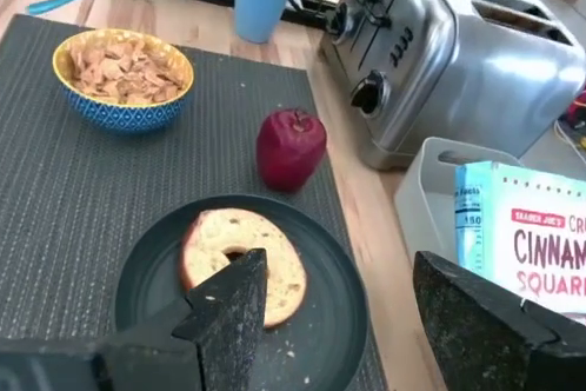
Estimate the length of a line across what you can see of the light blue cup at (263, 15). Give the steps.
Real span ≈ 6.6 cm
Edges: (234, 15), (280, 15)
Span in pixels = 280 - 234 = 46 px
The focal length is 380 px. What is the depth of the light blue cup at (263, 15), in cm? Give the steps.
Depth = focal length × real span / span in pixels = 380 × 6.6 / 46 = 54.5 cm
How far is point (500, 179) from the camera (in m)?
0.278
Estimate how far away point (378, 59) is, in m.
0.444
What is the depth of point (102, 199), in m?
0.327
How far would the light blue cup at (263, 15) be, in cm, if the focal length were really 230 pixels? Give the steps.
Depth = focal length × real span / span in pixels = 230 × 6.6 / 46 = 33.0 cm
